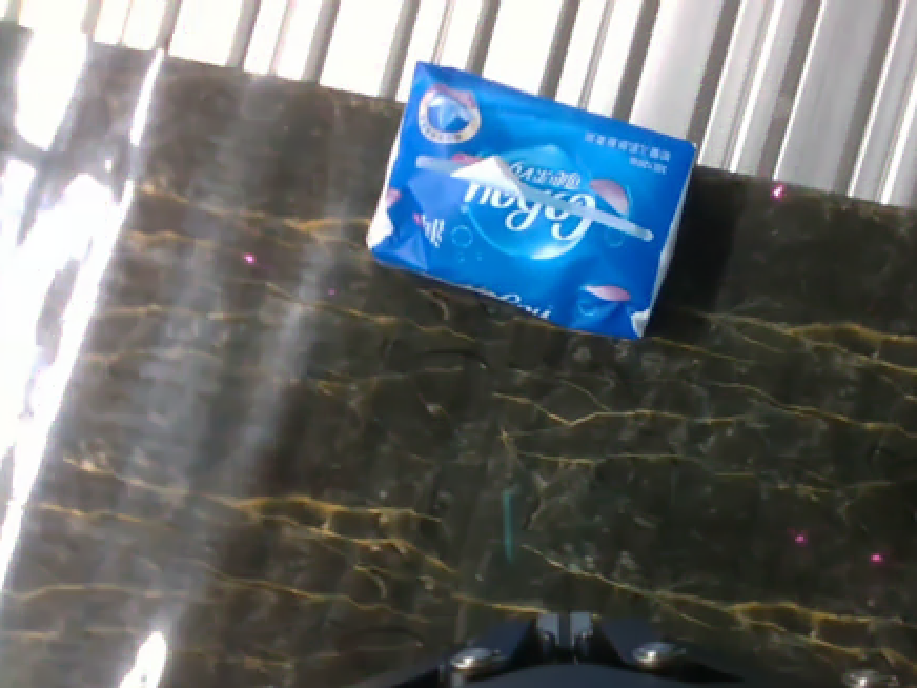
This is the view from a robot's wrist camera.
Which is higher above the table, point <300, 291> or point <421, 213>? It's point <421, 213>.
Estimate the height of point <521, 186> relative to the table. Its height is 2.2 inches.
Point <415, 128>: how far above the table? Its height is 1.9 inches.
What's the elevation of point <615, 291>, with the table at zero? Its height is 1.7 inches.
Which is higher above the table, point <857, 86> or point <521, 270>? It's point <521, 270>.
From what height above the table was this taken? The camera is at 19.3 inches.
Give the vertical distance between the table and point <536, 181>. It's 2.1 inches up.
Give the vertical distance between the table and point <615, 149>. Its height is 1.8 inches.
